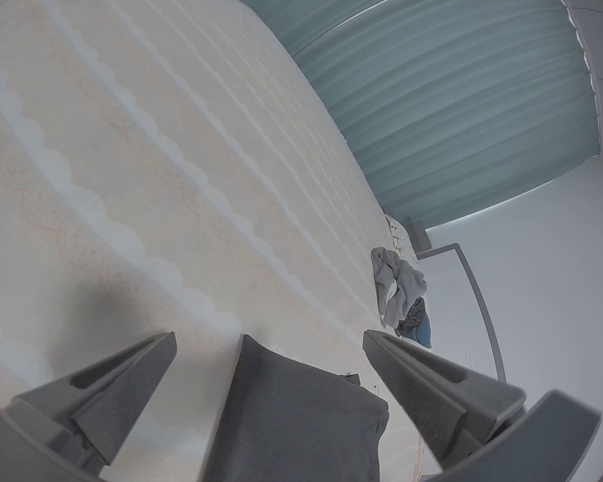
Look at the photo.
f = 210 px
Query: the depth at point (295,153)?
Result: ~33.0 cm
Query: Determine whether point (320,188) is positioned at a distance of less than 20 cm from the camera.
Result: no
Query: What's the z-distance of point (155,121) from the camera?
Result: ~11.8 cm
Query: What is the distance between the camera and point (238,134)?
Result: ~20.6 cm
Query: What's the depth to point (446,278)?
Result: ~125.9 cm
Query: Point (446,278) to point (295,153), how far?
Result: ~141.8 cm
